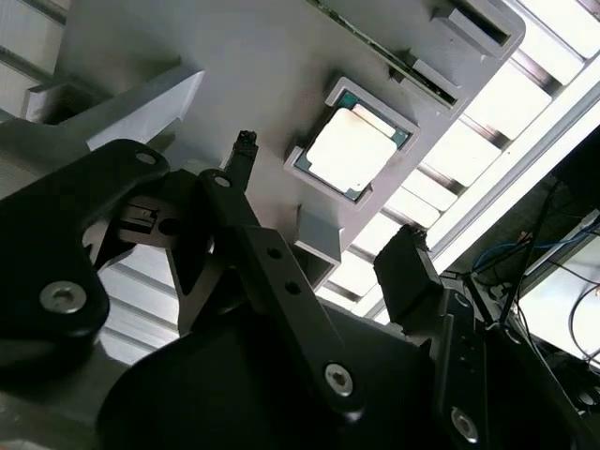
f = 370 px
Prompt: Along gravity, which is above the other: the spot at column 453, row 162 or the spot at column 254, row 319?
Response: The spot at column 254, row 319 is higher.

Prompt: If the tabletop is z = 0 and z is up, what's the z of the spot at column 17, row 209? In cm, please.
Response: Its height is 16.9 centimeters.

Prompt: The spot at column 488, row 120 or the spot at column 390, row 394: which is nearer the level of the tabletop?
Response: The spot at column 488, row 120 is lower.

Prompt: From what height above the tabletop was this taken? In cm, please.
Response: It's 22.7 centimeters up.

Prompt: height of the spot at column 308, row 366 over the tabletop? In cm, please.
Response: Its height is 18.8 centimeters.

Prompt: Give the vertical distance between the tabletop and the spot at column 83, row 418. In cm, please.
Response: It's 19.9 centimeters up.

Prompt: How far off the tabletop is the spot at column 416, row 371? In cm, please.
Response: Its height is 17.7 centimeters.

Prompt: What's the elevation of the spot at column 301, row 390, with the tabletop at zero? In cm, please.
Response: It's 19.1 centimeters up.

